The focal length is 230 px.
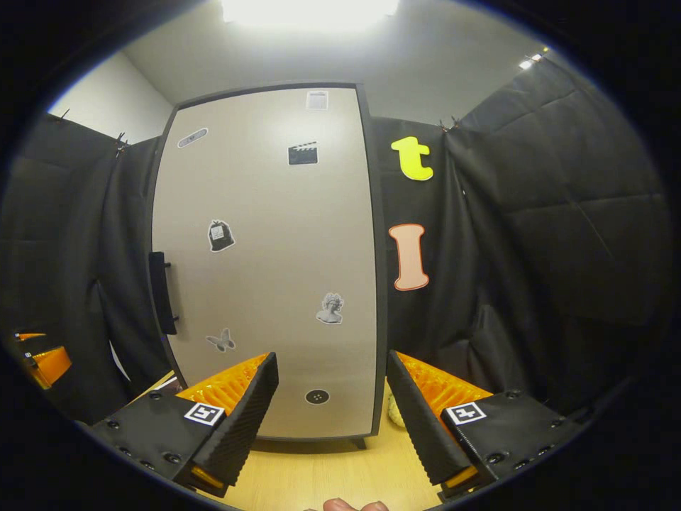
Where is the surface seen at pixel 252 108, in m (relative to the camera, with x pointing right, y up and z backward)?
(-0.155, 0.304, -0.304)

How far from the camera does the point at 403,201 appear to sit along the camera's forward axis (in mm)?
1088

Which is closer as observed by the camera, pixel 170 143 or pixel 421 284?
pixel 170 143

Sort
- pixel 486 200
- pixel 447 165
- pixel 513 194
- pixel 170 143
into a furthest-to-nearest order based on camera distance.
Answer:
pixel 447 165 → pixel 486 200 → pixel 513 194 → pixel 170 143

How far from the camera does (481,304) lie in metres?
0.94

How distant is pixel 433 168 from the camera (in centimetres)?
105.4

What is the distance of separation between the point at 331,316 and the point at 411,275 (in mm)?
864

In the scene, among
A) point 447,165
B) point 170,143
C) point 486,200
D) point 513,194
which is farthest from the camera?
point 447,165

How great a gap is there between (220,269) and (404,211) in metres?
0.97

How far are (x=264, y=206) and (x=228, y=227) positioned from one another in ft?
0.22

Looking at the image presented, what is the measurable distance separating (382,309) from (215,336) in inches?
10.84

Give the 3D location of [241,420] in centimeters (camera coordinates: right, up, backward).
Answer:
(-4.2, -8.0, -6.4)

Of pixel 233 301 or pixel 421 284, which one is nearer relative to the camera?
pixel 233 301

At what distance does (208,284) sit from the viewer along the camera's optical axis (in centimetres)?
30.3

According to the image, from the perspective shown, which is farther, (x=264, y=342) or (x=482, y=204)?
(x=482, y=204)

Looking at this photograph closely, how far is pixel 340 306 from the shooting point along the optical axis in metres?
0.33

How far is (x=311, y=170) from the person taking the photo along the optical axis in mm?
316

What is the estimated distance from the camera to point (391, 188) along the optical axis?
3.582 ft

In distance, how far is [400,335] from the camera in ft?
3.55

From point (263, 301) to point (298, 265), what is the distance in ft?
0.27

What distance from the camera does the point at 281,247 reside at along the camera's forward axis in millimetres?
315

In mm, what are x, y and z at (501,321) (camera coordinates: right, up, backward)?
(744, -334, -802)

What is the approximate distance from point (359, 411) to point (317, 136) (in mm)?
568
